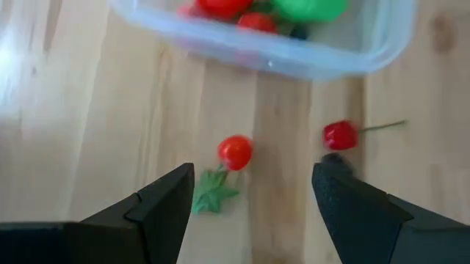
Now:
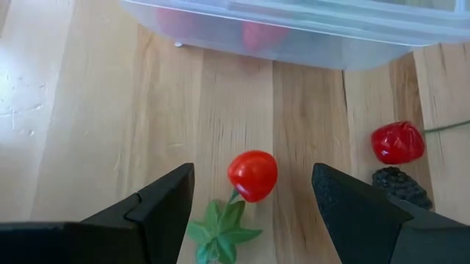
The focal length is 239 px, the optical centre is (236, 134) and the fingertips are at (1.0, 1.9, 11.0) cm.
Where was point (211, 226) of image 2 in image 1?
[204, 186]
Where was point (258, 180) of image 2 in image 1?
[238, 156]
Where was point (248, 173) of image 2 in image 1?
[231, 152]
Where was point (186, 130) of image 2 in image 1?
[189, 119]
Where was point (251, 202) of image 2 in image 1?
[233, 170]
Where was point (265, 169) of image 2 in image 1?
[244, 148]
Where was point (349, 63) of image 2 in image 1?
[314, 76]
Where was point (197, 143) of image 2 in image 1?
[197, 128]
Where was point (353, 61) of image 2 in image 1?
[316, 75]
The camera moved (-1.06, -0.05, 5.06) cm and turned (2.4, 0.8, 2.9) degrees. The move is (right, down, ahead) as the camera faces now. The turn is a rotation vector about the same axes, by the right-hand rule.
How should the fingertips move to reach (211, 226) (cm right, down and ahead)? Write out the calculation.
Match in image 1: (204, 186)
Lens distortion: small
Corrected for the turn = (204, 186) rotated by (-2.4, -0.8, -2.9) degrees = (203, 198)
Shift in y = 198 - 226 = -28 px
Pixels from centre = 198 - 134 = 64 px
Depth = (focal length · move down - pixels from centre · move ahead) / shift = (239 · (-0.05) - 64 · 5.06) / (-28) = (-11.95 - 323.84) / (-28) = -335.79 / (-28) = 12.0 cm
Right of the camera = (x - centre x) · depth / focal length = (211 - 236) · 12.0 / 239 = -1.3 cm
Down from the camera = (y - centre y) · depth / focal length = (226 - 134) · 12.0 / 239 = 4.6 cm
From the fingertips = (right, down, depth) - fingertips = (-1.3, 4.6, 12.0) - (1.0, 1.9, 11.0) = (-2.3, 2.7, 1.0) cm
Between the fingers? no
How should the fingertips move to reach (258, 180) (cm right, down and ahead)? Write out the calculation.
Match in image 1: (238, 156)
Lens distortion: small
Corrected for the turn = (238, 156) rotated by (-2.4, -0.8, -2.9) degrees = (236, 166)
Shift in x = 236 - 258 = -22 px
Pixels from centre = 236 - 236 = 0 px
Depth = (focal length · move right - pixels from centre · move ahead) / shift = (239 · (-1.06) - 0 · 5.06) / (-22) = (-253.34 - 0) / (-22) = -253.34 / (-22) = 11.5 cm
Right of the camera = (x - centre x) · depth / focal length = (258 - 236) · 11.5 / 239 = 1.1 cm
Down from the camera = (y - centre y) · depth / focal length = (180 - 134) · 11.5 / 239 = 2.2 cm
From the fingertips = (right, down, depth) - fingertips = (1.1, 2.2, 11.5) - (1.0, 1.9, 11.0) = (0.1, 0.3, 0.5) cm
Between the fingers? yes
